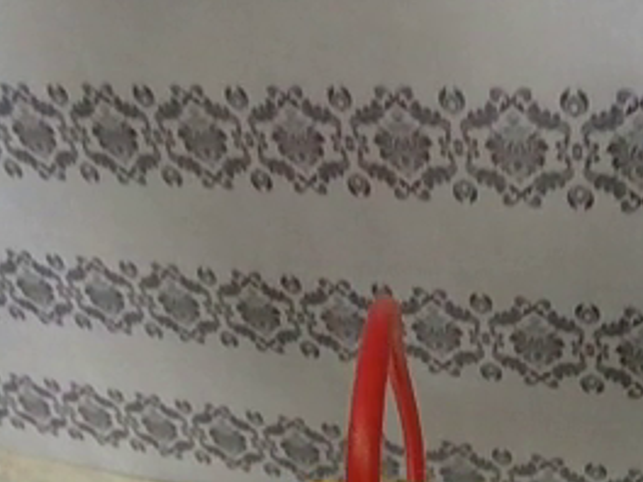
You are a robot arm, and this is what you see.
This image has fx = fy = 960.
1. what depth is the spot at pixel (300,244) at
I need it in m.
I'd estimate 0.571 meters.
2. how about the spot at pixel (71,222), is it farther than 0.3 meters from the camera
Yes
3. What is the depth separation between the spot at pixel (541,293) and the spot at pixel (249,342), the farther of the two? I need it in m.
The gap is 0.120 meters.
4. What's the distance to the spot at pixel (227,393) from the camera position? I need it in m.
It's roughly 0.692 meters from the lens.
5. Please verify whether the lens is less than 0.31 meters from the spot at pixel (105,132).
No
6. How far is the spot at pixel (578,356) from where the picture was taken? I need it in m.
0.547 meters.
